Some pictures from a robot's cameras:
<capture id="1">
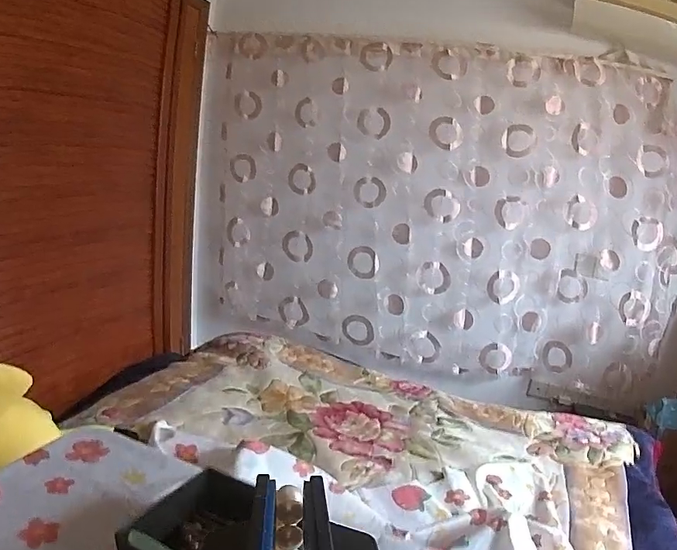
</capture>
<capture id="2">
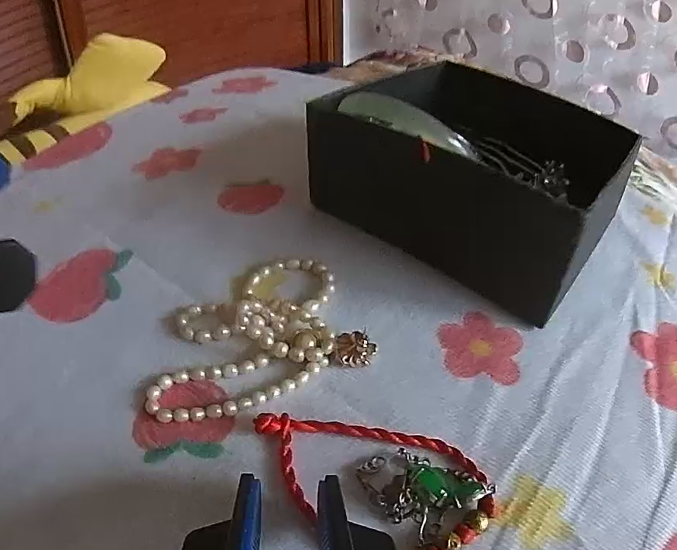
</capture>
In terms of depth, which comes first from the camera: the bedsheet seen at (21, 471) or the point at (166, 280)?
The bedsheet seen at (21, 471)
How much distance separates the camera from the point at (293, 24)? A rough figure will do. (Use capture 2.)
About 1.1 metres
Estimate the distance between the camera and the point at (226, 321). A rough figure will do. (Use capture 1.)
About 2.4 metres
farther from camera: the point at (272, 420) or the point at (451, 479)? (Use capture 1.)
The point at (272, 420)
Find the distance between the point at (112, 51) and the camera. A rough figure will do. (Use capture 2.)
About 0.6 metres
